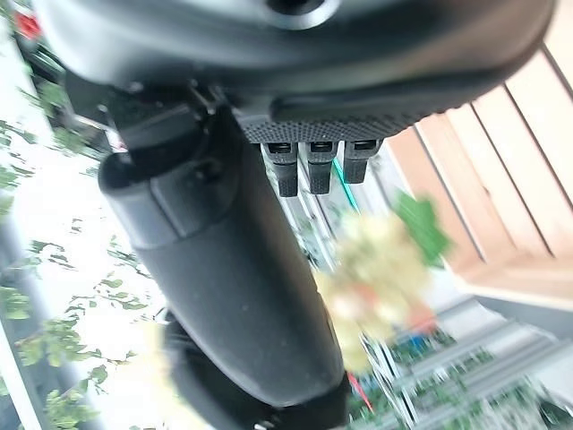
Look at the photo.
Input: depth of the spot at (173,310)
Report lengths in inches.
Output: about 2.6 in
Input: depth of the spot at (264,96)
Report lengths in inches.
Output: about 2.0 in
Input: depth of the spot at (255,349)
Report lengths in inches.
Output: about 2.7 in
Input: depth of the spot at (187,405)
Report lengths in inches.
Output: about 4.7 in
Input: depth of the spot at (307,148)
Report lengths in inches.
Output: about 6.0 in
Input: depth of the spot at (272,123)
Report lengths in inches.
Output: about 2.6 in
